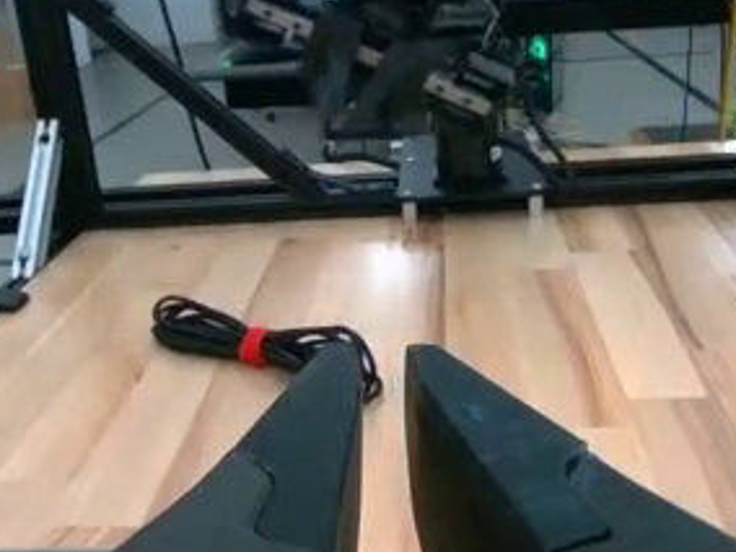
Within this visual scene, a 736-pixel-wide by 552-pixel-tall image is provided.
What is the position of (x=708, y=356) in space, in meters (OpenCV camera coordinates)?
(0.188, 0.044, 0.480)

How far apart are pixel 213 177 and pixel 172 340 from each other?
13.21 inches

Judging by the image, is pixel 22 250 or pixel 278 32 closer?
pixel 278 32

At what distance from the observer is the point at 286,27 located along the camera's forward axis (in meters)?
0.532

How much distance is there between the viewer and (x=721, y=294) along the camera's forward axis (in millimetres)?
550

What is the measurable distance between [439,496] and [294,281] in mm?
519

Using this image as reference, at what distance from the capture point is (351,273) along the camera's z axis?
2.003 ft

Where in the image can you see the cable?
(260, 343)

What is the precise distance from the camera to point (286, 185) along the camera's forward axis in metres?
0.720

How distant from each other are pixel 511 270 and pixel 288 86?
648mm

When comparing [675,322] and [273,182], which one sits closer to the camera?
[675,322]

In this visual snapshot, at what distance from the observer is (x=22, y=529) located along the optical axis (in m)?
0.363

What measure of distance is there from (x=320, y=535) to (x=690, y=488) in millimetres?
354

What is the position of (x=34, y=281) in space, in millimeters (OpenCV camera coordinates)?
(-256, 4, 626)

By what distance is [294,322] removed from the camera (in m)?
0.544

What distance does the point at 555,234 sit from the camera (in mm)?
658

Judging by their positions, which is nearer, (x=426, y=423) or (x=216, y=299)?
(x=426, y=423)

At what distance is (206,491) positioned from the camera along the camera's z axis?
67 mm
